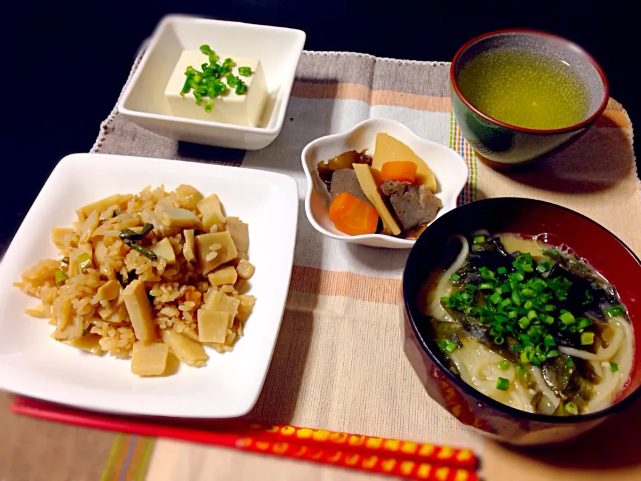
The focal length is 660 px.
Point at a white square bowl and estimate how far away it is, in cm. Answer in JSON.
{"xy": [221, 40], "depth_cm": 48.1}
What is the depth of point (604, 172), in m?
0.434
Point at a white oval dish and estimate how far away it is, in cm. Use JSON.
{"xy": [366, 140], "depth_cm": 42.8}
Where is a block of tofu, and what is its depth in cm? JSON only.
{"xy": [222, 103], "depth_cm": 43.1}
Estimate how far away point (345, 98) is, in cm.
48.1
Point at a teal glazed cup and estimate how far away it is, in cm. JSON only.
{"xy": [512, 136], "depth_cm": 39.0}
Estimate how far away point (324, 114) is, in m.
0.473
